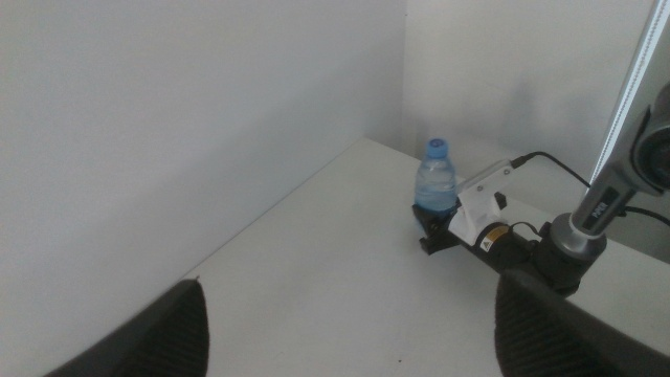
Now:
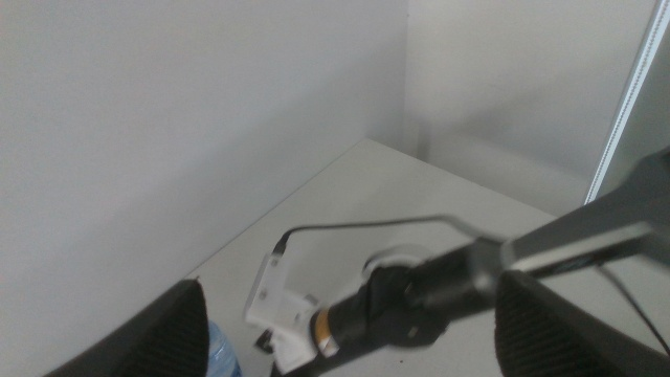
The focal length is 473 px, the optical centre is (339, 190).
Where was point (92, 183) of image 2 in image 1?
[91, 183]
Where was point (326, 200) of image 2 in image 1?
[325, 199]
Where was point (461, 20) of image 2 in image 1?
[459, 18]
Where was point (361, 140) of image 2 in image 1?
[360, 139]
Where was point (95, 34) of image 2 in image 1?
[94, 32]
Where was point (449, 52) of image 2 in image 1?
[447, 51]
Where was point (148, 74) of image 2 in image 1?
[146, 73]
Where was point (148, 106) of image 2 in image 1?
[146, 105]
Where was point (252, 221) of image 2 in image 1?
[251, 221]
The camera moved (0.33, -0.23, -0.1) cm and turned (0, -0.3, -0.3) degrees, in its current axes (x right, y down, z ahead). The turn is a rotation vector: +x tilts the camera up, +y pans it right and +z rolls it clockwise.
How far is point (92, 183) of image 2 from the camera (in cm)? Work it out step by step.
In image 1: (91, 183)
Lens distortion: small
With the camera's turn undone = (91, 183) rotated by (0, 0.3, 0.3) degrees = (94, 182)
Parallax in x = 94 - 92 = 2 px, too small to triangulate
Estimated depth ~ 55.4 cm
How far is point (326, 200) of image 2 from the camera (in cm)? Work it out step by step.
In image 1: (325, 199)
Lens distortion: small
With the camera's turn undone = (325, 199) rotated by (0, 0.3, 0.3) degrees = (327, 199)
Parallax in x = 327 - 326 = 1 px, too small to triangulate
Estimated depth ~ 85.1 cm
